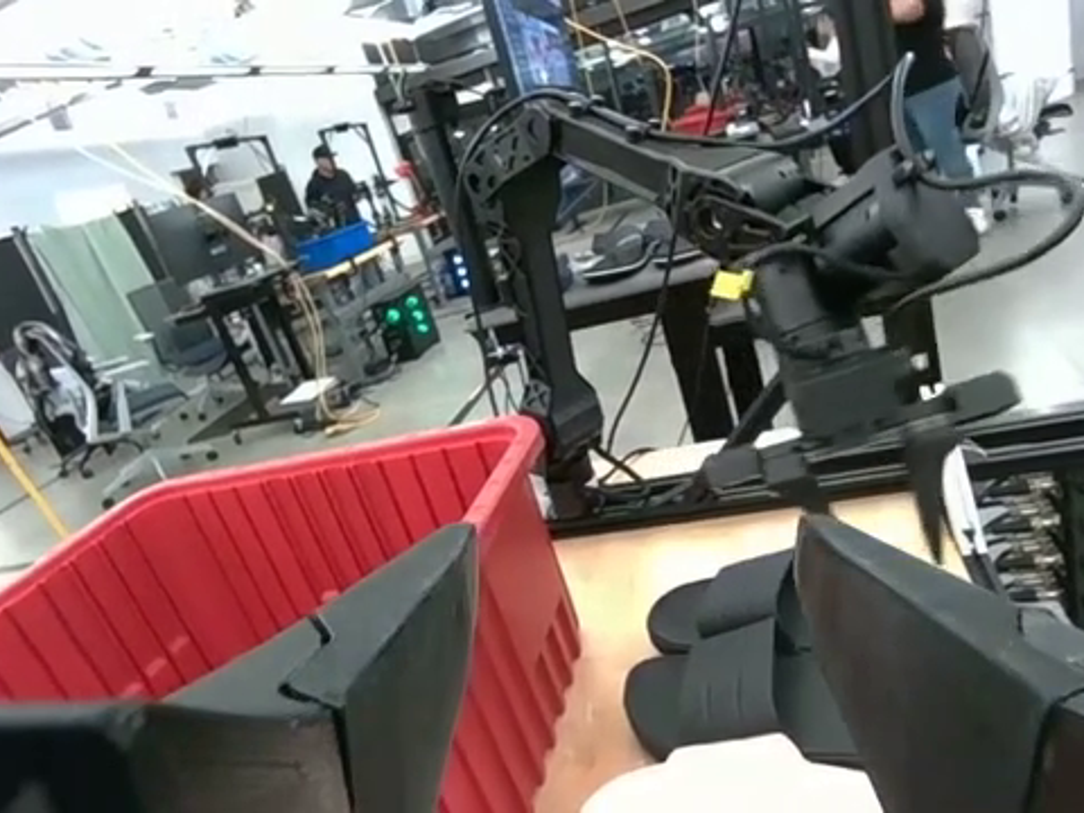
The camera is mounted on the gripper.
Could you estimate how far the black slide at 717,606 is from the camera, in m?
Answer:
0.543 metres
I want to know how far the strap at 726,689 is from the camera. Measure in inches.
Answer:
18.2 inches
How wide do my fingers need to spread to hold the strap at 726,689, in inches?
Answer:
2.4 inches
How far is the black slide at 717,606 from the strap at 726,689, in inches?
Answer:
3.4 inches
